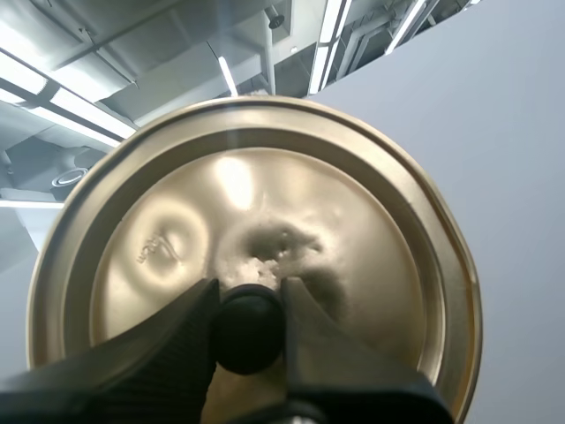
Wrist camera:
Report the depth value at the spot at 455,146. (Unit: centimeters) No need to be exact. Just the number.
34
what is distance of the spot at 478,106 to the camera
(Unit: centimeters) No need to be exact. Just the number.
34
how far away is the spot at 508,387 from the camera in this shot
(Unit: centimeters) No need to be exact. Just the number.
29
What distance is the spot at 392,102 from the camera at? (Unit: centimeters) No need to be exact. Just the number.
35
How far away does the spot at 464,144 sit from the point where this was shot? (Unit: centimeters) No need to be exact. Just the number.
34
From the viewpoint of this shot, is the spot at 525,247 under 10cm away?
No
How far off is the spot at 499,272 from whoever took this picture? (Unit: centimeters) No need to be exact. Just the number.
31
